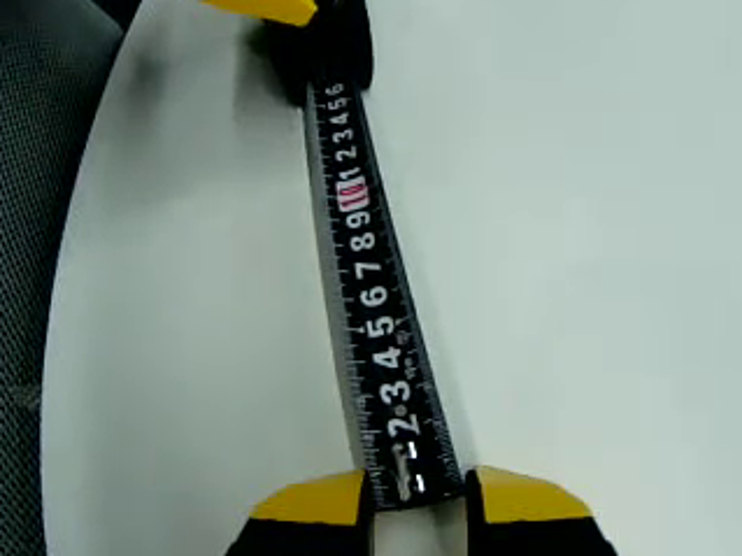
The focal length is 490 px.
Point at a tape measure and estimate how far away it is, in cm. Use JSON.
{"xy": [394, 403], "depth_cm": 12.5}
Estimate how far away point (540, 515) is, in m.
0.083
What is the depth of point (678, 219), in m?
0.167
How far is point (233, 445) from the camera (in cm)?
13.5
